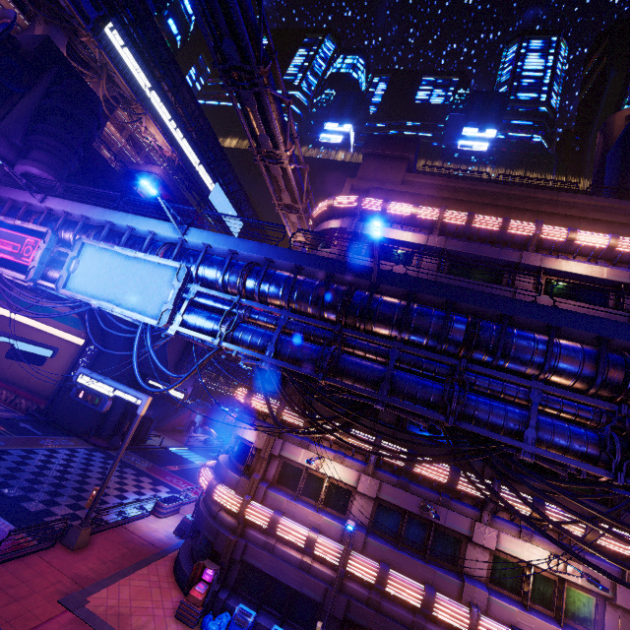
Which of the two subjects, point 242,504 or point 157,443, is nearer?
point 242,504

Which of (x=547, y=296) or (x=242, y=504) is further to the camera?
(x=547, y=296)

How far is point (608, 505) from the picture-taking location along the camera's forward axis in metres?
12.9

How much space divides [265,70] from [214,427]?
194 ft

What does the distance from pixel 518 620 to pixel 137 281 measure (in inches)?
840

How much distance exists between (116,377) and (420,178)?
116 ft

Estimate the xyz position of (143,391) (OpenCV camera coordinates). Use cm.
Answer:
(-1806, 802, 3312)

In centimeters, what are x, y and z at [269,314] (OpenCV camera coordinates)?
(-224, -2, 1544)

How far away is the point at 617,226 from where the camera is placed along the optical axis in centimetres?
1873

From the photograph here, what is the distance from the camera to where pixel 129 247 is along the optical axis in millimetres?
16734

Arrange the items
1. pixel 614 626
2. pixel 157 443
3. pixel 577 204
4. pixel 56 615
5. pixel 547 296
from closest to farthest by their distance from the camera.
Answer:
pixel 56 615, pixel 614 626, pixel 547 296, pixel 577 204, pixel 157 443

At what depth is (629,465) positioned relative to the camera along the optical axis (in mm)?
10117

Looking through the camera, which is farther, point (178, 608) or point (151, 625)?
point (178, 608)

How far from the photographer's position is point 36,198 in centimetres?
1923

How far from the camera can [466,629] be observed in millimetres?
11883

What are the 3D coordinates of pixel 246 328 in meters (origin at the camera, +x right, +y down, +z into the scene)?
(-3.16, 0.61, 14.57)

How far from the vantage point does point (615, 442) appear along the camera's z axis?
33.7 feet

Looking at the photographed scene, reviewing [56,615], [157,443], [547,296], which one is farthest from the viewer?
[157,443]

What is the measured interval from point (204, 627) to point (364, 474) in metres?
8.76

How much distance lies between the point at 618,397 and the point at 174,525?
2421cm

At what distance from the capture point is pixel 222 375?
46.9m

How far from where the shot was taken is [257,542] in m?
14.9

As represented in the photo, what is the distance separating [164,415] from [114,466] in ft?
119
